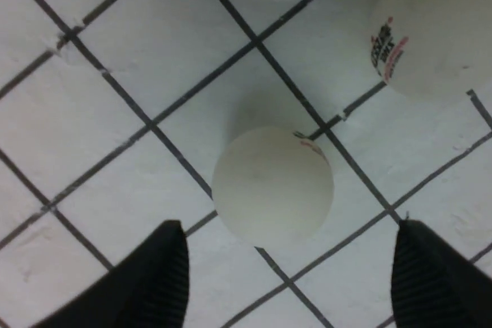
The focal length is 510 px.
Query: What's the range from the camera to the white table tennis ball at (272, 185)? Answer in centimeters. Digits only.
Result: 15.3
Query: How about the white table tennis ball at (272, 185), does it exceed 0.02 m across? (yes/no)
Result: yes
